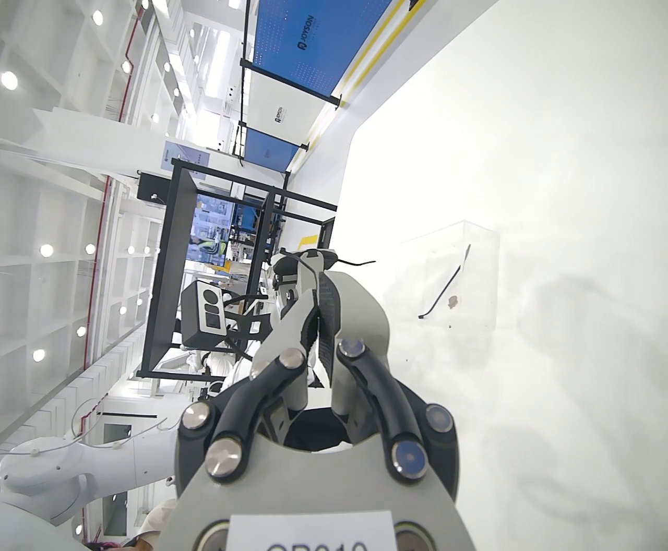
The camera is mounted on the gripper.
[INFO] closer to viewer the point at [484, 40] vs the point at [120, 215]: the point at [484, 40]
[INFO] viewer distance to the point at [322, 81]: 231 cm
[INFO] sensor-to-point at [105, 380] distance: 323 cm
